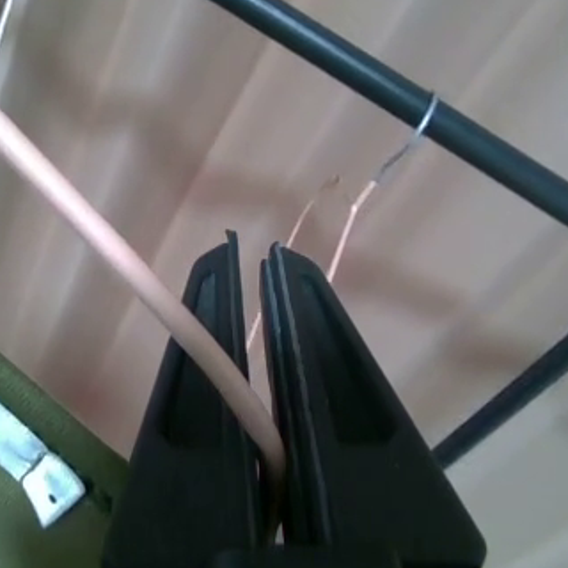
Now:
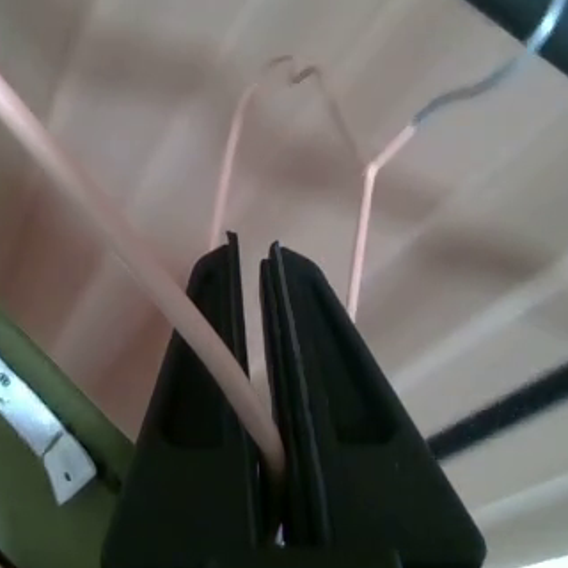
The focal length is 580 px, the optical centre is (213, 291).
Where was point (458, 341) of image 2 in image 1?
[496, 450]
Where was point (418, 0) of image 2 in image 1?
[415, 142]
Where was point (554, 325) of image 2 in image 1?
out of view
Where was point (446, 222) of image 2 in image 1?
[462, 320]
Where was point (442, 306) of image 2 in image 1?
[473, 407]
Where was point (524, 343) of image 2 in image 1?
[562, 458]
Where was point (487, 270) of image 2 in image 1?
[508, 372]
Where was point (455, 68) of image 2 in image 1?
[450, 190]
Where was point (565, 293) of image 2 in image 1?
out of view
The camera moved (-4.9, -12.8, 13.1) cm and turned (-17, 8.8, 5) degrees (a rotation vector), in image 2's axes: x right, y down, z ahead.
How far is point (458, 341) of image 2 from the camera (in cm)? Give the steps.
Same point in image 1: (496, 450)
Lens distortion: small
Without the rotation = (496, 450) rotated by (17, -8.8, -5) degrees = (390, 251)
Disparity in y = 251 - 341 = -90 px
Pixels from centre = 251 - 291 = -40 px
Depth = (focal length * move down - pixels from centre * move ahead) / disparity = (580 * (-12.8) - (-40) * 13.1) / (-90) = (-7424 - (-524)) / (-90) = -6900 / (-90) = 76.7 cm
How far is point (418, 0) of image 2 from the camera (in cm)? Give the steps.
Same point in image 1: (415, 142)
Lens distortion: small
Without the rotation = (415, 142) rotated by (17, -8.8, -5) degrees = (316, -68)
Disparity in x = 316 - 418 = -102 px
Pixels from centre = 316 - 213 = 103 px
Depth = (focal length * move right - pixels from centre * move ahead) / disparity = (580 * (-4.9) - 103 * 13.1) / (-102) = (-2842 - 1349.3) / (-102) = -4191.3 / (-102) = 41.1 cm
